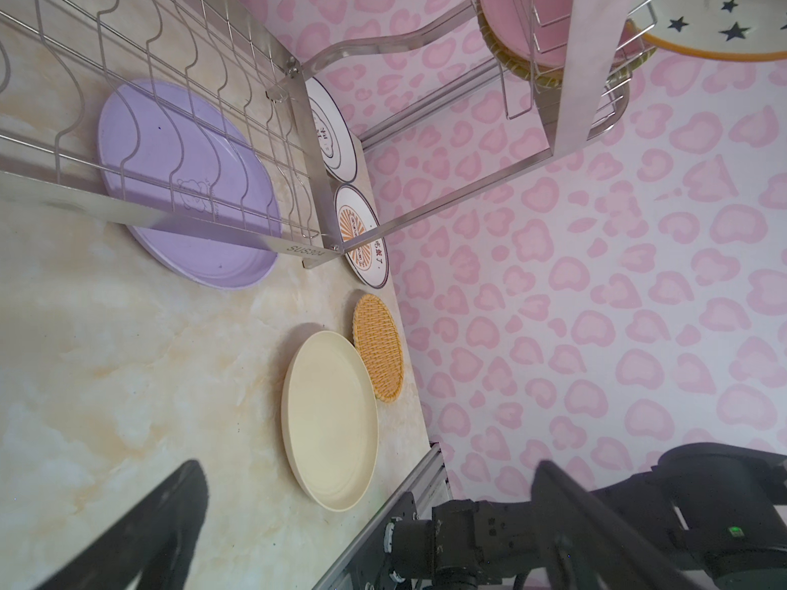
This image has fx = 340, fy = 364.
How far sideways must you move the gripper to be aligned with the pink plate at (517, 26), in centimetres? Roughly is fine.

About 14cm right.

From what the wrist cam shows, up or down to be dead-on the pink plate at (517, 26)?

Up from the camera's view.

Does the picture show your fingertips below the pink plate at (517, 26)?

Yes.

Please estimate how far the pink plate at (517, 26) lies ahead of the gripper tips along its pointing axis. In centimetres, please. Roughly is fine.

31cm ahead.

